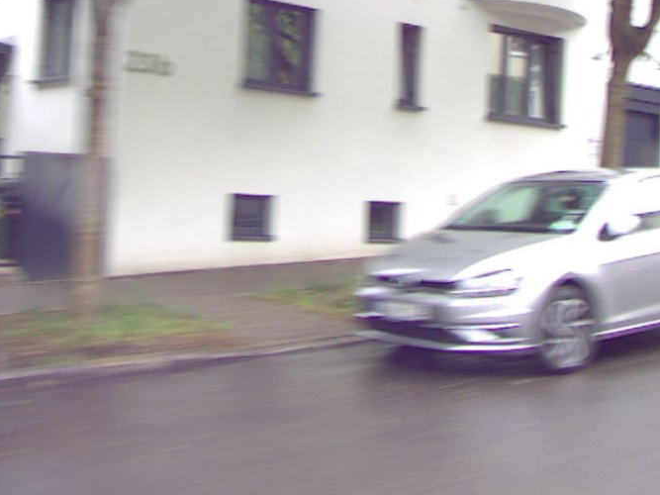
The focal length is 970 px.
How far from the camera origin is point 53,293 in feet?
33.6

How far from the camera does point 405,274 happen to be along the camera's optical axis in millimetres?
7467

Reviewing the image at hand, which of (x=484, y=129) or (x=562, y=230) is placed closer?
(x=562, y=230)

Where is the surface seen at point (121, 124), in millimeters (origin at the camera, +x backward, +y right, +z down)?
(-11778, -2587, -1454)

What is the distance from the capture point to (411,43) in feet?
49.2

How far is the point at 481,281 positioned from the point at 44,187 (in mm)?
6204

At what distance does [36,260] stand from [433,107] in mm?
6810

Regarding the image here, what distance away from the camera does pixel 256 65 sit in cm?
1375

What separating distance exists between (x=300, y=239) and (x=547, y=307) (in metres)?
6.76

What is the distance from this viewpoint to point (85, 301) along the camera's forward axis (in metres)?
8.29

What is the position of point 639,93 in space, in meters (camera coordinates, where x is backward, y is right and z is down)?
(-19.16, 5.85, -2.86)

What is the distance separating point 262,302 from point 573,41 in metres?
9.87

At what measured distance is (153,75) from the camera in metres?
12.0

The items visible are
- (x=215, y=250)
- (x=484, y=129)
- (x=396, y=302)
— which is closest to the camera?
(x=396, y=302)

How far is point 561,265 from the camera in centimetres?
739

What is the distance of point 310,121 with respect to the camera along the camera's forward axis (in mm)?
13713

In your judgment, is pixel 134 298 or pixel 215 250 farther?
pixel 215 250

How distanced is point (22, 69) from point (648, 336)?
371 inches

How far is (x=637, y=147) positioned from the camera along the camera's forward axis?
758 inches

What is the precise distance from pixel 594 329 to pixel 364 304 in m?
1.71

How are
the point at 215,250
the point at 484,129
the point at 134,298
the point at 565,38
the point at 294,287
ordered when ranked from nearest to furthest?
1. the point at 134,298
2. the point at 294,287
3. the point at 215,250
4. the point at 484,129
5. the point at 565,38

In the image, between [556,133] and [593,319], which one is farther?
[556,133]

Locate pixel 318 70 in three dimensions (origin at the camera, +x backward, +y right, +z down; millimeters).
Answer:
(-13698, -184, -2400)
